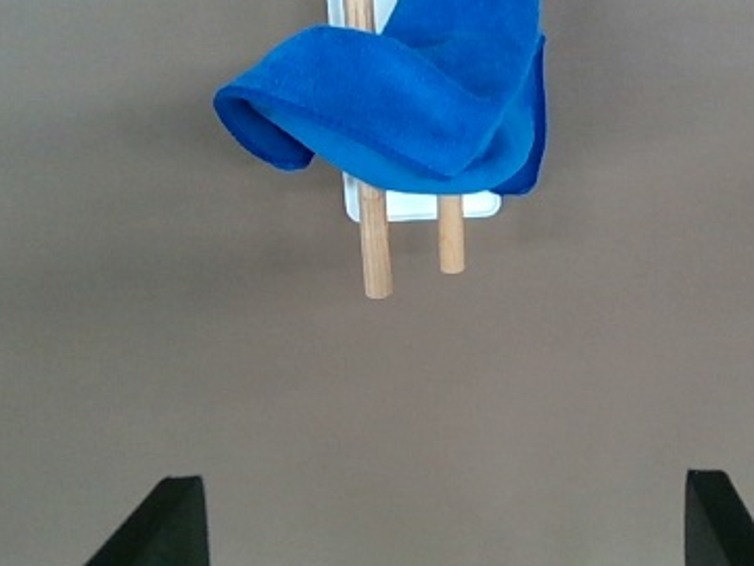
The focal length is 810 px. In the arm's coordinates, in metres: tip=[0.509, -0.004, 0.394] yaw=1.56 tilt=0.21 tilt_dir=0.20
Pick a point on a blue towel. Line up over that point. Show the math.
Blue towel: at (427, 105)
Going straight down, the gripper lands at: (456, 174)
Offset right in the picture ~ -0.012 m
Offset up in the picture ~ 0.035 m
Picture right, in the arm's axes = (cos(yaw), sin(yaw)) = (cos(1.56), sin(1.56)) = (0.011, 1.000)
Picture up, in the arm's axes = (-sin(yaw), cos(yaw)) = (-1.000, 0.011)
Move = offset right * picture right + offset up * picture up = -0.012 * (0.011, 1.000) + 0.035 * (-1.000, 0.011) = (-0.035, -0.012) m
Target = tip + move = (0.509, -0.004) + (-0.035, -0.012) = (0.474, -0.016) m
Length of the move = sqrt((-0.035)**2 + (-0.012)**2) = 0.037 m
Lined up already (within 0.02 m)? 0.037 >= 0.02, so no
